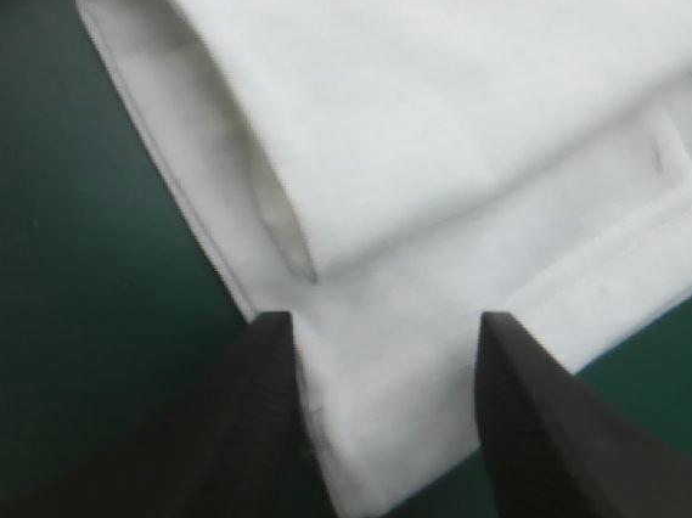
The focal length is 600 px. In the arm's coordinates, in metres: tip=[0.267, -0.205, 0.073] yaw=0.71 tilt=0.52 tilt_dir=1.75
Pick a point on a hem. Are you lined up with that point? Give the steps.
Hem: pixel (389, 423)
Spot straight below the gripper: (382, 349)
Offset right in the picture ≈ 0.001 m
Offset up in the picture ≈ -0.014 m
Picture right, in the arm's axes = (cos(yaw), sin(yaw)) = (cos(0.71), sin(0.71)) = (0.758, 0.652)
Picture up, in the arm's axes = (-sin(yaw), cos(yaw)) = (-0.652, 0.758)
Move = offset right * picture right + offset up * picture up = 0.001 * (0.758, 0.652) + (-0.014) * (-0.652, 0.758) = (0.010, -0.010) m
New position = tip + move = (0.267, -0.205) + (0.010, -0.010) = (0.277, -0.215) m
Distance to move = sqrt(0.010^2 + (-0.010)^2) = 0.014 m
Lined up (within 0.02 m)? 0.014 < 0.02, so yes
